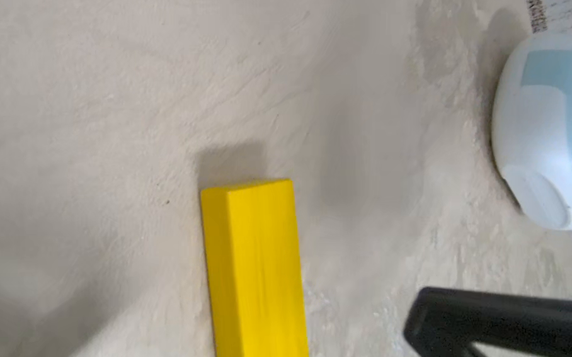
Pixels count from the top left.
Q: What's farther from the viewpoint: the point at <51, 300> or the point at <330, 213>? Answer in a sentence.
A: Of the point at <51, 300> and the point at <330, 213>, the more remote from the camera is the point at <330, 213>.
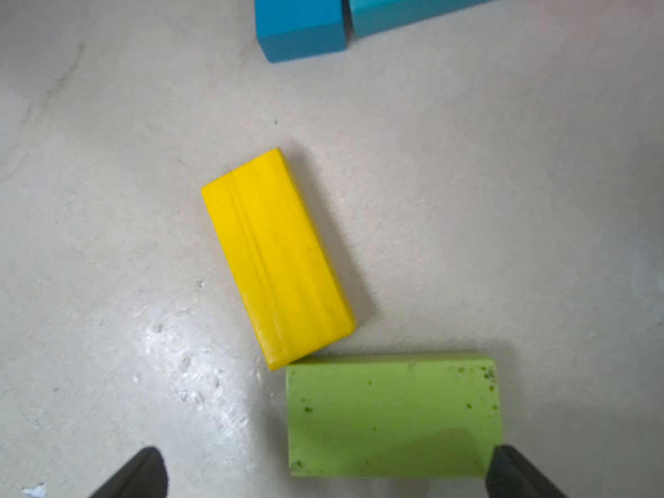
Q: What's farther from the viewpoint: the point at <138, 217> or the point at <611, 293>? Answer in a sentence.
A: Of the point at <138, 217> and the point at <611, 293>, the more remote from the camera is the point at <138, 217>.
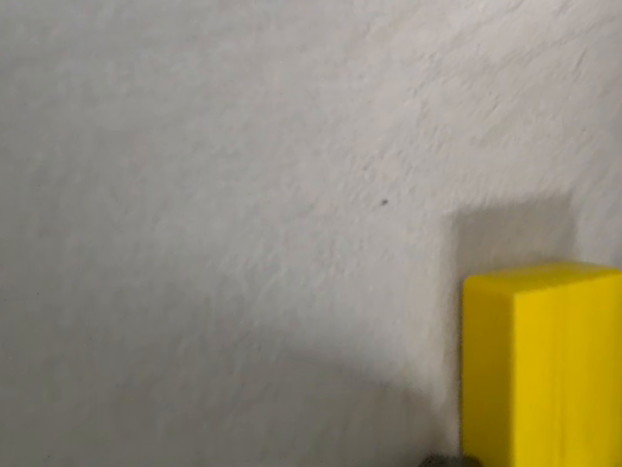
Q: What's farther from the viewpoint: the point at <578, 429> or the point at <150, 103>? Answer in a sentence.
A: Of the point at <578, 429> and the point at <150, 103>, the more remote from the camera is the point at <578, 429>.
